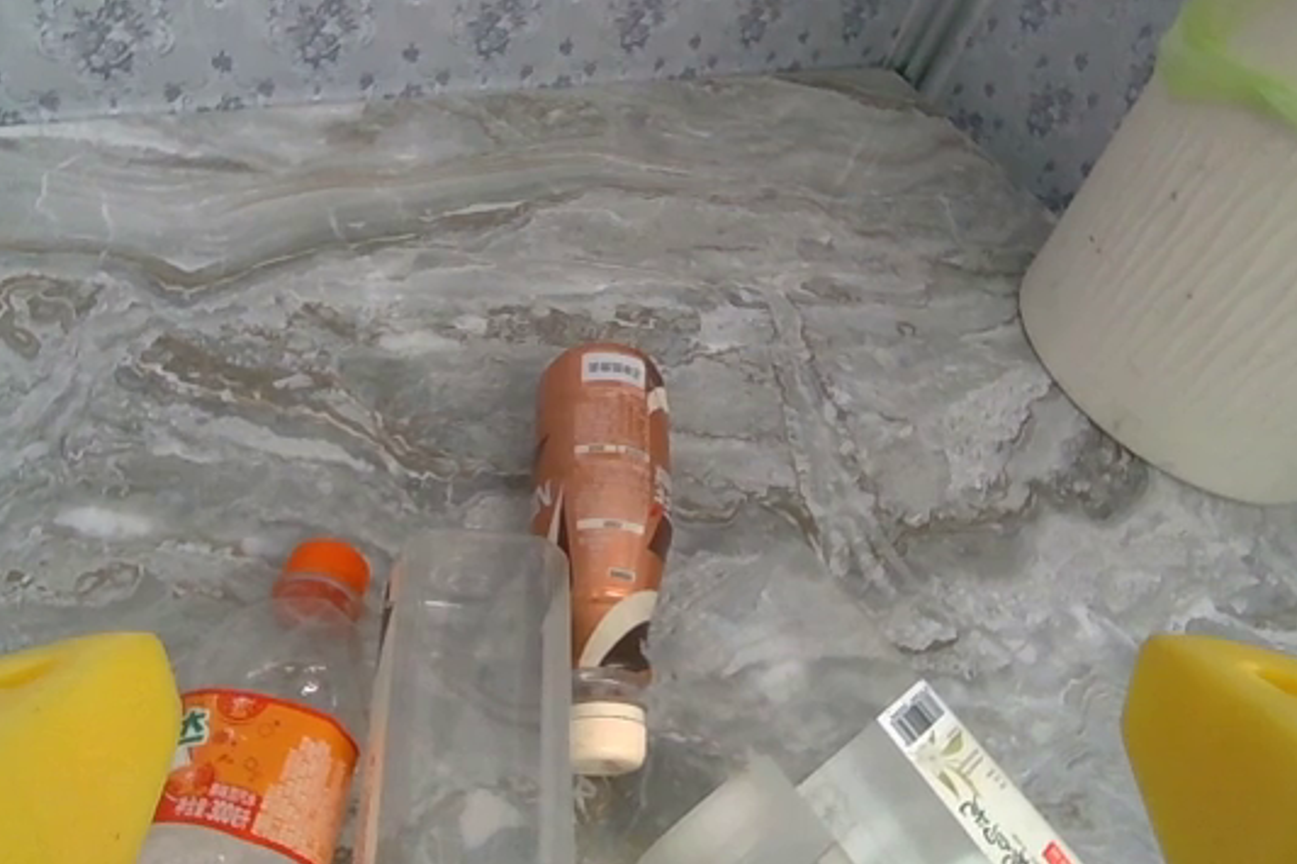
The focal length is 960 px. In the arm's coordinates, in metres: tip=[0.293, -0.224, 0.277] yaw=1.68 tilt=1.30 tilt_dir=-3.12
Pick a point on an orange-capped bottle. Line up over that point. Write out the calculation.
Orange-capped bottle: pixel (254, 770)
Spot straight below the gripper: below the picture
Error right in the picture ≈ -0.055 m
Error up in the picture ≈ 0.068 m
Picture right, in the arm's axes = (cos(yaw), sin(yaw)) = (cos(1.68), sin(1.68)) = (-0.109, 0.994)
Picture up, in the arm's axes = (-sin(yaw), cos(yaw)) = (-0.994, -0.109)
Move = error right * picture right + error up * picture up = -0.055 * (-0.109, 0.994) + 0.068 * (-0.994, -0.109) = (-0.062, -0.062) m
Target = tip + move = (0.293, -0.224) + (-0.062, -0.062) = (0.231, -0.286) m
Length of the move = sqrt((-0.062)^2 + (-0.062)^2) = 0.088 m
Lined up before moving (within 0.02 m)? 0.088 >= 0.02, so no
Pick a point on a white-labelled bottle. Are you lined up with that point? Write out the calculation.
White-labelled bottle: pixel (916, 826)
Spot straight below the gripper: below the picture
Error right in the picture ≈ 0.156 m
Error up in the picture ≈ 0.080 m
Picture right, in the arm's axes = (cos(yaw), sin(yaw)) = (cos(1.68), sin(1.68)) = (-0.109, 0.994)
Picture up, in the arm's axes = (-sin(yaw), cos(yaw)) = (-0.994, -0.109)
Move = error right * picture right + error up * picture up = 0.156 * (-0.109, 0.994) + 0.080 * (-0.994, -0.109) = (-0.097, 0.146) m
Target = tip + move = (0.293, -0.224) + (-0.097, 0.146) = (0.196, -0.078) m
Length of the move = sqrt((-0.097)^2 + 0.146^2) = 0.175 m
Lined up (within 0.02 m)? 0.175 >= 0.02, so no
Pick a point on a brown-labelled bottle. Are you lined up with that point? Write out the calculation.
Brown-labelled bottle: pixel (602, 512)
Spot straight below the gripper: below the picture
Error right in the picture ≈ 0.041 m
Error up in the picture ≈ 0.177 m
Picture right, in the arm's axes = (cos(yaw), sin(yaw)) = (cos(1.68), sin(1.68)) = (-0.109, 0.994)
Picture up, in the arm's axes = (-sin(yaw), cos(yaw)) = (-0.994, -0.109)
Move = error right * picture right + error up * picture up = 0.041 * (-0.109, 0.994) + 0.177 * (-0.994, -0.109) = (-0.180, 0.021) m
Target = tip + move = (0.293, -0.224) + (-0.180, 0.021) = (0.113, -0.203) m
Length of the move = sqrt((-0.180)^2 + 0.021^2) = 0.181 m
Lined up (within 0.02 m)? 0.181 >= 0.02, so no
